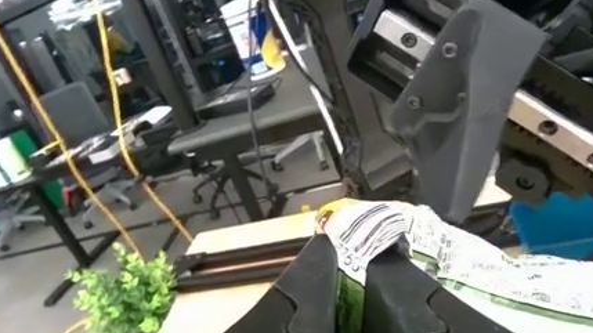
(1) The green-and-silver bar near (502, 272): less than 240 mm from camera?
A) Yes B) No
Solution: A)
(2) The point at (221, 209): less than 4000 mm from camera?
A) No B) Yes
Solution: B)
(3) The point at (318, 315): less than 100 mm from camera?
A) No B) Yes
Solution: B)
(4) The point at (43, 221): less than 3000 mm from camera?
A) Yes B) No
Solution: B)
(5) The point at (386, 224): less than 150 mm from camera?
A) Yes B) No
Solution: A)
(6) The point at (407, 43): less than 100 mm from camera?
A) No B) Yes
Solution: A)
